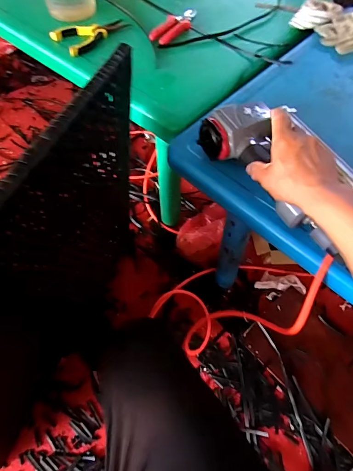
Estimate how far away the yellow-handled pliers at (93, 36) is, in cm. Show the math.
Edge pixels: (51, 39), (129, 24)
True size across the line of sight ≈ 16.4 cm
Size in the image = √((129 − 51)² + (39 − 24)²) = 79 px
Focal length ≈ 320 px
Depth = focal length × true size ÷ size in the image = 320 × 16.4 ÷ 79 = 66.4 cm
